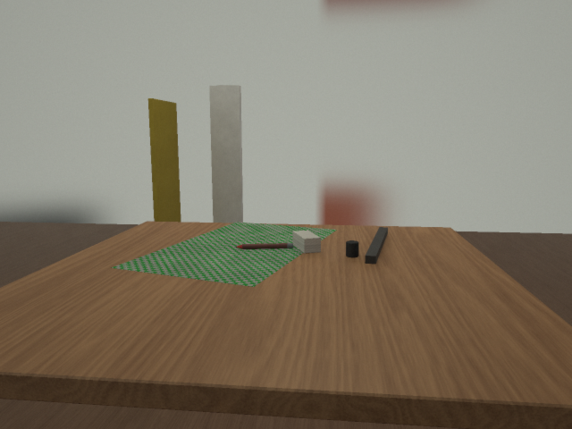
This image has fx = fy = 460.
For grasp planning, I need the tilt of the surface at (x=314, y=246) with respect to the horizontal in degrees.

90°

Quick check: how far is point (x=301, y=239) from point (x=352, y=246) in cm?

10.7 centimetres

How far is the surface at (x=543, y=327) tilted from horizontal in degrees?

0°

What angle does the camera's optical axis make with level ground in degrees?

10°

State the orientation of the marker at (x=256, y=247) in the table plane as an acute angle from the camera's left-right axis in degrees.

5°

